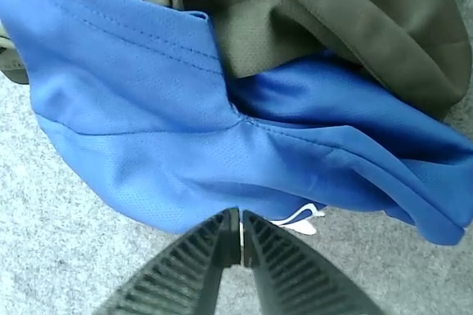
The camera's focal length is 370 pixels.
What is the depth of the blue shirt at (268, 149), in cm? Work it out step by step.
True size: about 22.6 cm
Edges: (26, 66), (471, 219)
Size in pixels = sqrt((471 - 26)^2 + (219 - 66)^2) = 471 px
Depth = focal length * true size / size in pixels = 370 * 22.6 / 471 = 17.8 cm
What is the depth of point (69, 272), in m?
0.293
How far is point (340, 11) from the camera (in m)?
0.145
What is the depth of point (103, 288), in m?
0.289
